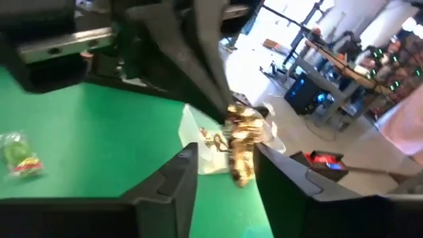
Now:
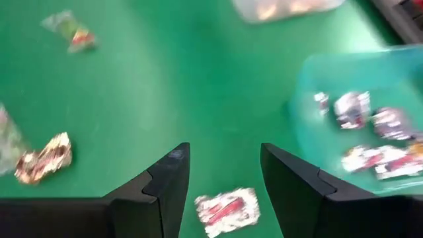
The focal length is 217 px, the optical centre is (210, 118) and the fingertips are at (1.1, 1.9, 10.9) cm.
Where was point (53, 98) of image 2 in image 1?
out of view
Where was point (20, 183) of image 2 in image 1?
out of view
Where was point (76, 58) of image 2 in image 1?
[13, 185]
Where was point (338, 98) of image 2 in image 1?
out of view
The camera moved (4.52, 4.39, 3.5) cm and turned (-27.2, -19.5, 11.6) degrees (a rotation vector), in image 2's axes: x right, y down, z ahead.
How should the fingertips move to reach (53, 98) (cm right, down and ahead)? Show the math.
In image 1: out of view, so can't triangulate
Estimated depth: about 23.4 cm
Right of the camera: about -17.2 cm
Down from the camera: about -2.2 cm
From the fingertips = (right, down, depth) - fingertips = (-17.2, -2.2, 23.4) - (1.1, 1.9, 10.9) = (-18.3, -4.1, 12.5) cm
If I closed now, would that point be between the fingertips? no
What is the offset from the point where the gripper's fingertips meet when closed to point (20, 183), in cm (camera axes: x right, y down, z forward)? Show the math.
In image 1: out of view, so can't triangulate
Estimated depth: about 19.5 cm
Right of the camera: about -17.3 cm
Down from the camera: about 5.9 cm
From the fingertips = (right, down, depth) - fingertips = (-17.3, 5.9, 19.5) - (1.1, 1.9, 10.9) = (-18.4, 4.0, 8.6) cm
If I closed now, would that point be between the fingertips? no
